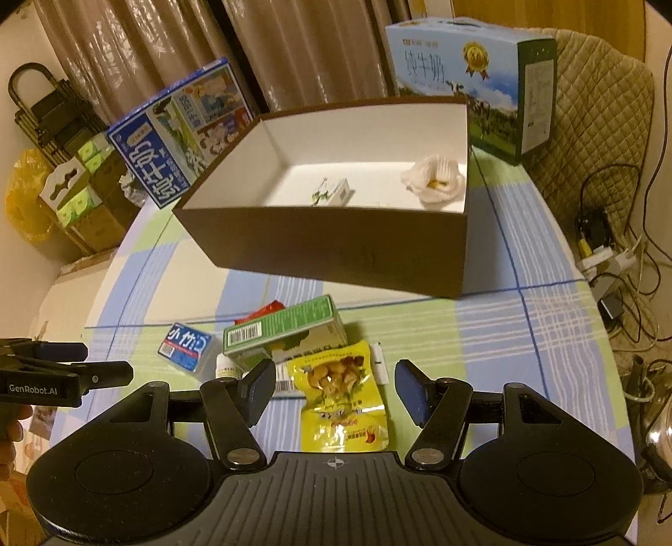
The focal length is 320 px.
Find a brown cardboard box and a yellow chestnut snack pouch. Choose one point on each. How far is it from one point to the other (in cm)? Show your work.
Brown cardboard box: pixel (248, 211), depth ~ 29.9 cm
Yellow chestnut snack pouch: pixel (344, 418), depth ~ 26.0 cm
Difference across the image ~ 21.3 cm
Depth difference = 29.9 - 26.0 = 3.9 cm
Straight-line distance = sqrt(difference across the image**2 + depth difference**2) = sqrt(21.3**2 + 3.9**2) = 21.7 cm
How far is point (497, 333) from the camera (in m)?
0.278
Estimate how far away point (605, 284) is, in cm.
47.4
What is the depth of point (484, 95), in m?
0.354
